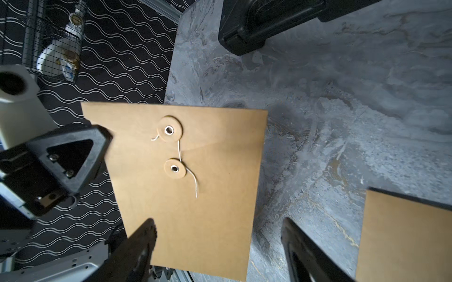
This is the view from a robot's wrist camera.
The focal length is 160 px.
By how much should the gripper move forward to bring its tips level with the round button at pixel (175, 167)? Reply in plain English. -> The remaining forward travel before the fingers are even with the round button at pixel (175, 167) is 7.2 cm.
can u tell if the round button at pixel (175, 167) is left or right of gripper
Reply in plain English. -> To grasp the round button at pixel (175, 167), the jaws have to slide left.
